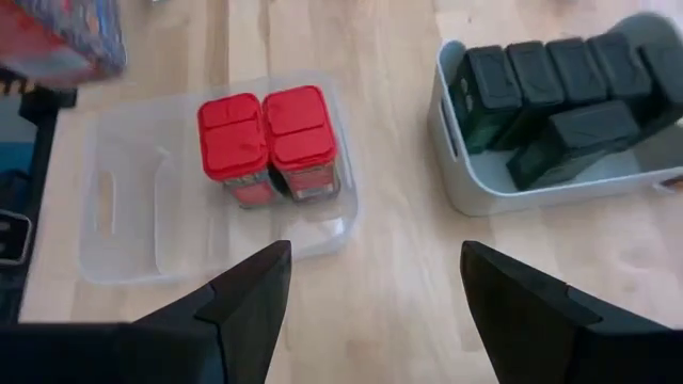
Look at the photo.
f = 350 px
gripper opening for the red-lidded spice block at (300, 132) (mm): 46
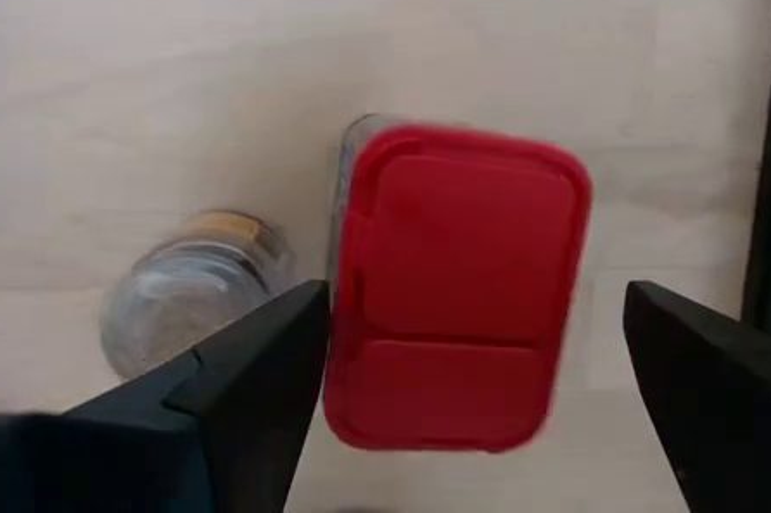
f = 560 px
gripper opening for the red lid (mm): 45
